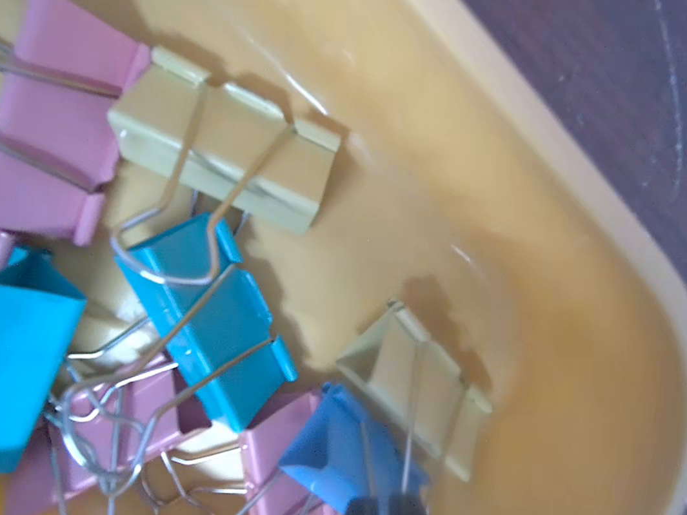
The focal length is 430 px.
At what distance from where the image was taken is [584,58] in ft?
0.47

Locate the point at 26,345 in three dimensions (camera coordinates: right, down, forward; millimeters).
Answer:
(-81, 21, 114)

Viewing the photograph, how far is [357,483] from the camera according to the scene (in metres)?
0.12

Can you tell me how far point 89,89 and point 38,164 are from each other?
0.02 metres

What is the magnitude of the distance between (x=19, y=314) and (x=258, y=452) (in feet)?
0.24

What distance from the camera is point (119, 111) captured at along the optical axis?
0.369 feet

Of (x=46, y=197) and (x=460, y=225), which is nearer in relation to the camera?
(x=46, y=197)

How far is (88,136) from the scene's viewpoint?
0.12m

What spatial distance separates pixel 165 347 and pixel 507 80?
11.1 centimetres

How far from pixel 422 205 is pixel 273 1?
6.9 cm

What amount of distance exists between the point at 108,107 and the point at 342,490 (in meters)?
0.12

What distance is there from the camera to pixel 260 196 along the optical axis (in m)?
0.12

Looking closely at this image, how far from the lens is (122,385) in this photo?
130 mm

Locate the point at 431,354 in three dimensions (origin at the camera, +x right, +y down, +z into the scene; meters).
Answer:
(0.030, 0.031, 0.143)

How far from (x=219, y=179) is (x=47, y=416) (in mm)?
82

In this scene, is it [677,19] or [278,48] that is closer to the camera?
[278,48]

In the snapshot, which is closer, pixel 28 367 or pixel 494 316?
pixel 28 367

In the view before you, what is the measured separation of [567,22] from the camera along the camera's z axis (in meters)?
0.14

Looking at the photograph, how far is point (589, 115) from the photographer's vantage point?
14.8cm

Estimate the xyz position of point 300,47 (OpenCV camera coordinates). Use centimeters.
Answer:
(-1.2, -5.4, 12.4)

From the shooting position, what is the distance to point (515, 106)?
0.07m
